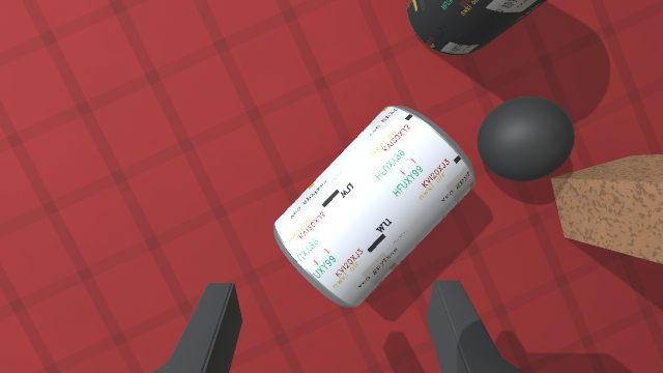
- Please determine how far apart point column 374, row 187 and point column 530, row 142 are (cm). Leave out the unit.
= 10
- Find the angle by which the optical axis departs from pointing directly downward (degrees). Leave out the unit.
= 4
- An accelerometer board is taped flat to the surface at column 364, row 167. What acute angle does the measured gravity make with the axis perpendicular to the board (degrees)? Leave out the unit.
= 39
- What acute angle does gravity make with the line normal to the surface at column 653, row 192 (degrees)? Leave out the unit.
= 90
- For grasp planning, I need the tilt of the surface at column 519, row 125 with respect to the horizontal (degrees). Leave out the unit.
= 38
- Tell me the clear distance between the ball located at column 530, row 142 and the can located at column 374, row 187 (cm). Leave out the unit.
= 2
